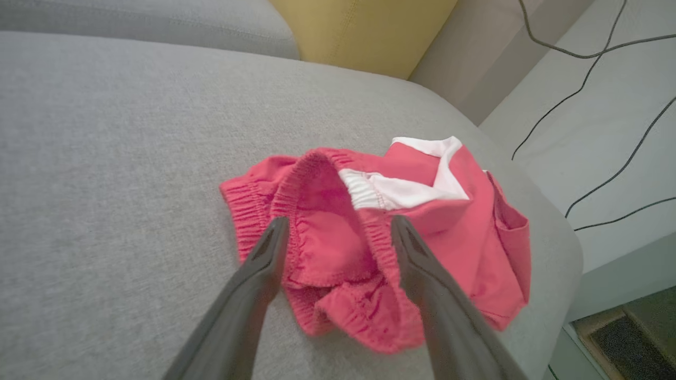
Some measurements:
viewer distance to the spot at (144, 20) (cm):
36.4
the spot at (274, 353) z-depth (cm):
12.9
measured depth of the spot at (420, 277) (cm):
7.7
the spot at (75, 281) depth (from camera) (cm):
11.3
